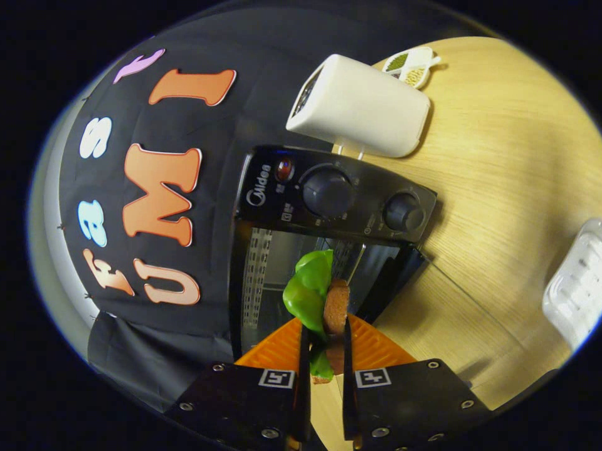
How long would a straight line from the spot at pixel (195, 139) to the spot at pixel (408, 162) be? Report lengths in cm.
About 54.7 cm
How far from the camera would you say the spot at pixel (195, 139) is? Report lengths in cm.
About 48.7 cm
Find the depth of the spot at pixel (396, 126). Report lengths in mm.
About 194 mm
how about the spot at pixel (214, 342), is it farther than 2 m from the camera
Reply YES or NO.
NO
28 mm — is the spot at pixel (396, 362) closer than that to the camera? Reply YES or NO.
NO
